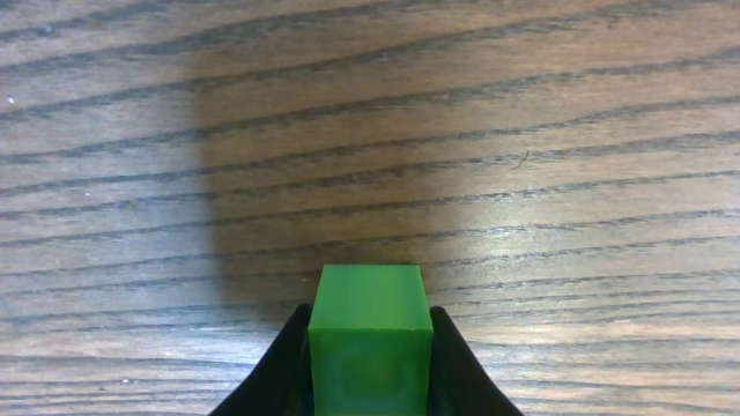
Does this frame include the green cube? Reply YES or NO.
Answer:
YES.
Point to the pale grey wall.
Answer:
Not found.
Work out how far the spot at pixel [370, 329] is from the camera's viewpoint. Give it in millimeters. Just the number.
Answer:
76
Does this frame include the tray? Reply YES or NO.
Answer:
NO.
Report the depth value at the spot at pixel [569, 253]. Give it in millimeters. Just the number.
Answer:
103
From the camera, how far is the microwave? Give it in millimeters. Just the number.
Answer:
Not in view.
